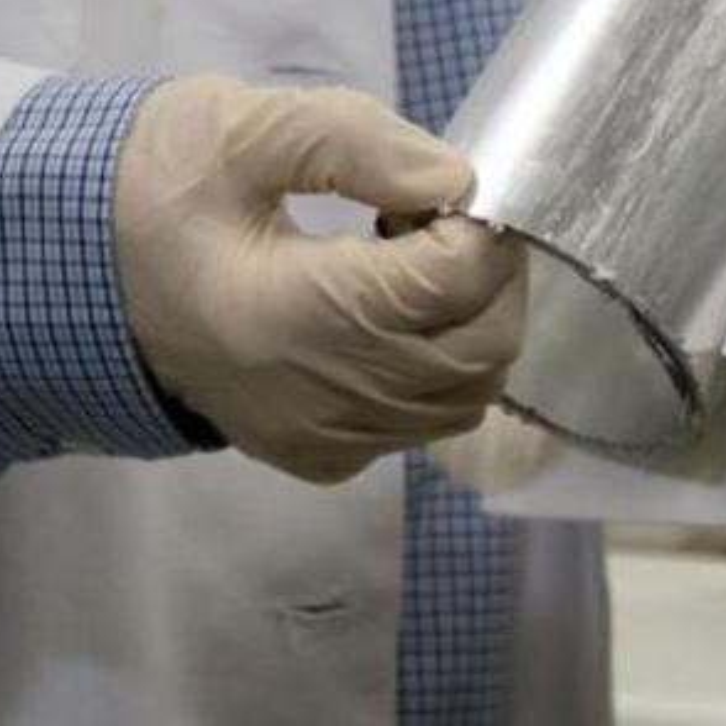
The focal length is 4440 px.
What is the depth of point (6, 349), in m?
1.11
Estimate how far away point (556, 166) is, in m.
1.07
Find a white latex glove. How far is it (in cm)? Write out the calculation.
Position in the image: (302, 295)
Edge pixels: (134, 122), (475, 423)
Size in the image = sqrt((475 - 134)^2 + (423 - 122)^2) = 455 px
Physical size ≈ 11.0 cm
Distance = focal length * physical size / size in the image = 4440 * 11.0 / 455 = 107.3 cm
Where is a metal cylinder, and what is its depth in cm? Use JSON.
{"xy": [722, 30], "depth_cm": 111.8}
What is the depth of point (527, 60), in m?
1.09
